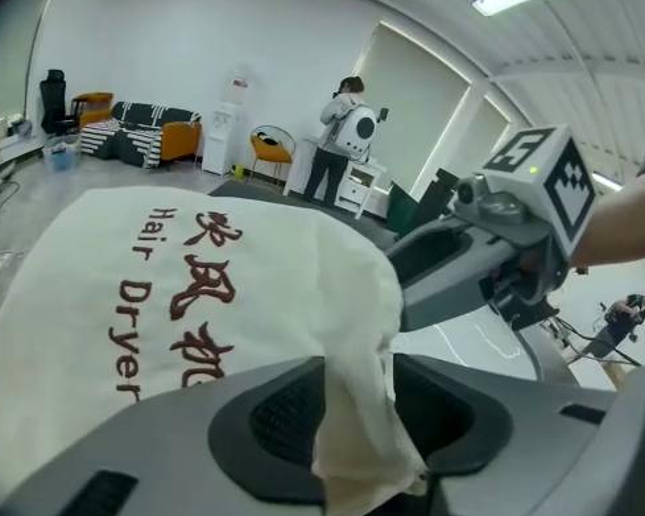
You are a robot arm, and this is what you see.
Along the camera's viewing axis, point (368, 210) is 9.2 feet out.
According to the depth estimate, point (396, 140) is 7.8 feet from the camera.
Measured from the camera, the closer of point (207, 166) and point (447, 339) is point (447, 339).
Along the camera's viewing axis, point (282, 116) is 7.0 feet out.
